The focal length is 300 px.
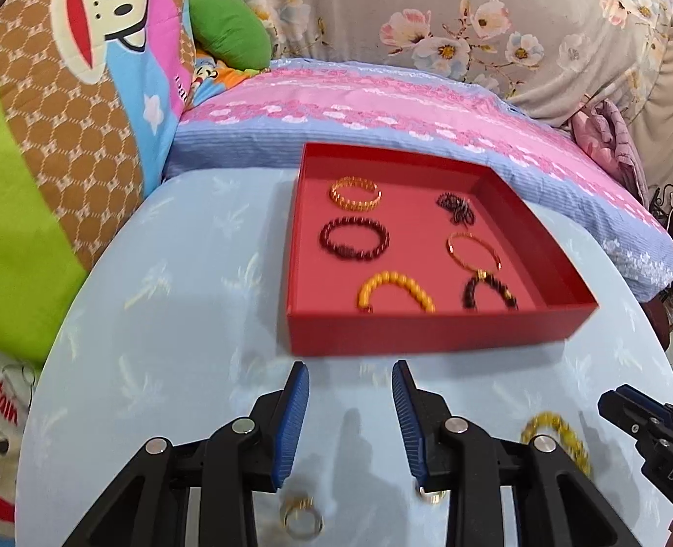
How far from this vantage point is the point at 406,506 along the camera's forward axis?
4.83 inches

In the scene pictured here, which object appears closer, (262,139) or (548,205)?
(262,139)

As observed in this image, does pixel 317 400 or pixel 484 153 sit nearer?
pixel 317 400

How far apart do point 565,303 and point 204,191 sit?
39.4cm

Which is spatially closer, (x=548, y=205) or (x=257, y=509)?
(x=257, y=509)

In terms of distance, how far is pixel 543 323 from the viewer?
0.581 feet

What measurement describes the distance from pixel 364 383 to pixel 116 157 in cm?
32.7

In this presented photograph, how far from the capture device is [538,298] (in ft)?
0.79

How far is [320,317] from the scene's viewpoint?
153mm

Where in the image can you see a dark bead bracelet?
[488,290]

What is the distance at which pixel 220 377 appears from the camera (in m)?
0.17

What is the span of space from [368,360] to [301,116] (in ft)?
1.27

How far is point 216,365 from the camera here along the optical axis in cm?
17.5

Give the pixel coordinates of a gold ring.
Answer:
[303, 515]

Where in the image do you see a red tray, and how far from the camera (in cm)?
[437, 335], 17.4 cm

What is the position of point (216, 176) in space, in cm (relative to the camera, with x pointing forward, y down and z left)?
(34.9, -12.6, 15.4)

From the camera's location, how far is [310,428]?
0.504 ft

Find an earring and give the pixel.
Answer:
(431, 496)

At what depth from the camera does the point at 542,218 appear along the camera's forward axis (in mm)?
360

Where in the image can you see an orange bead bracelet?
(395, 290)

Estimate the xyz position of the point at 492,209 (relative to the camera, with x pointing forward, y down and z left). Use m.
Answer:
(0.331, -0.082, -0.191)

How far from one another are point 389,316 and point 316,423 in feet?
0.24
